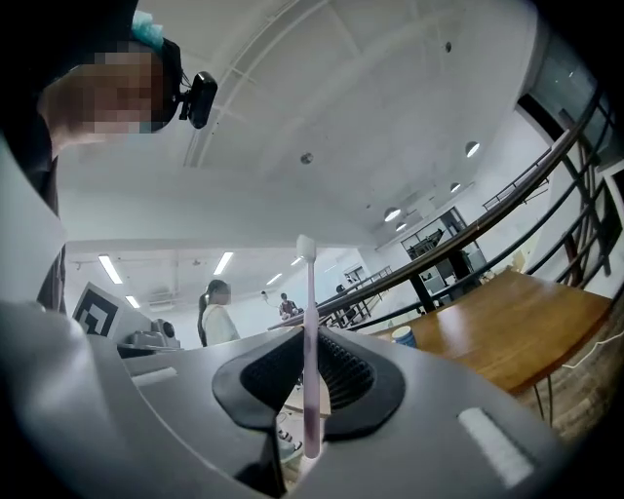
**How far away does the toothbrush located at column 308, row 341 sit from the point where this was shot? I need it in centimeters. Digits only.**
10

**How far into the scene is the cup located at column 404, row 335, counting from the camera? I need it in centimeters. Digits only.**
39

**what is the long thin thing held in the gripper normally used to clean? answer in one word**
teeth

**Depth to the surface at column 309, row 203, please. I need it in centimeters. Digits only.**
313

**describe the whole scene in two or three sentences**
a wide fisheye shot looks out over a gripper with dark ribbed fingers into a bright indoor space with white walls and ceiling lights. a person with a blurred face and a camera-like device on their head leans in at the upper left, and other people are farther back. on the right there's a brown wooden table next to a dark curved railing.

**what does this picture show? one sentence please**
a fisheye view from a gripper holding a toothbrush upright between its black jaws, inside a big white room with people around.

